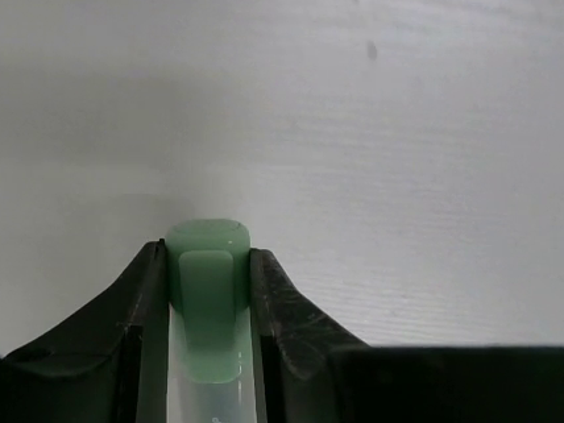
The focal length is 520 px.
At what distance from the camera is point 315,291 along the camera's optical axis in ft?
0.688

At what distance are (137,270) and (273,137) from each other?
0.287ft

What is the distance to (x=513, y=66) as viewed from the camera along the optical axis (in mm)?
190

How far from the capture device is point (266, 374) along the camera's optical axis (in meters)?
0.093

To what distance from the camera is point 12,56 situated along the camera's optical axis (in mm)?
171

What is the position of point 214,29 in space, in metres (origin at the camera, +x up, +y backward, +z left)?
(0.063, -0.176, 0.024)

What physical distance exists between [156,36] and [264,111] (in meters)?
0.046

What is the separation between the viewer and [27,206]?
0.616ft

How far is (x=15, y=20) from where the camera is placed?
168mm

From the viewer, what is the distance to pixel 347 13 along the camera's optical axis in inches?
7.04

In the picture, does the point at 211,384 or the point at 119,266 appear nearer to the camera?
the point at 211,384

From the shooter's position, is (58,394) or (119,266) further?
(119,266)

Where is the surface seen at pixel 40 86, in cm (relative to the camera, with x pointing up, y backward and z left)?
(4.5, -17.5, 8.6)

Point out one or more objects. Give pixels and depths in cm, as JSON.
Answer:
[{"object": "green marker", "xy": [208, 287], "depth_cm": 13.2}]

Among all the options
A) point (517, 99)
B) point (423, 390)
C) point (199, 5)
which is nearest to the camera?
point (423, 390)

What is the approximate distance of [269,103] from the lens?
0.185m

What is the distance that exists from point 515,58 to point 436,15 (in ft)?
0.110

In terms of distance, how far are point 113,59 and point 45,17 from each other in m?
0.027
